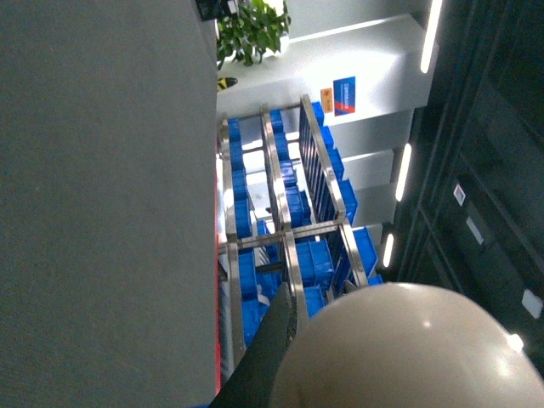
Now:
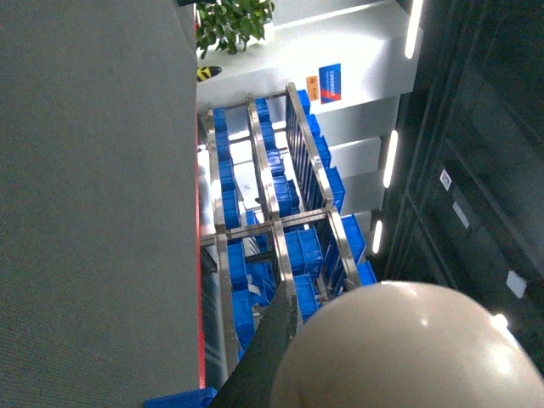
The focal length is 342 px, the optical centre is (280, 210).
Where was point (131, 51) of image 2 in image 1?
[160, 66]
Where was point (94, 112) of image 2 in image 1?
[127, 126]
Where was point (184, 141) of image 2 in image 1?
[204, 152]
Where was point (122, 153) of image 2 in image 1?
[151, 165]
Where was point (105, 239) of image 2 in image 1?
[134, 250]
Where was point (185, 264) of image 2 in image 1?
[204, 275]
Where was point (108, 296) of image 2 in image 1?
[136, 306]
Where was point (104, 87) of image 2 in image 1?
[136, 101]
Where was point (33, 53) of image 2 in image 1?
[77, 71]
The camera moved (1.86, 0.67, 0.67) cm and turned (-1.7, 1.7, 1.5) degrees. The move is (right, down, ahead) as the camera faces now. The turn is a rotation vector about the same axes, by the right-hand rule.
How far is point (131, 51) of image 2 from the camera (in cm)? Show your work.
Same point in image 1: (160, 66)
Lens distortion: small
With the camera's turn undone = (160, 66) rotated by (1.7, -1.7, -1.5) degrees = (143, 56)
Disparity in x = 143 - 131 = 12 px
Pixels from centre = 143 - 280 = -137 px
Depth = (focal length * move right - pixels from centre * move ahead) / disparity = (342 * 1.86 - (-137) * 0.67) / 12 = (636.12 - (-91.79)) / 12 = 727.91 / 12 = 60.7 cm
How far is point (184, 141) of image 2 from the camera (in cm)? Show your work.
Same point in image 1: (204, 152)
Lens distortion: small
With the camera's turn undone = (204, 152) rotated by (1.7, -1.7, -1.5) degrees = (191, 143)
Disparity in x = 191 - 184 = 7 px, too small to triangulate
Depth ~ 84.9 cm
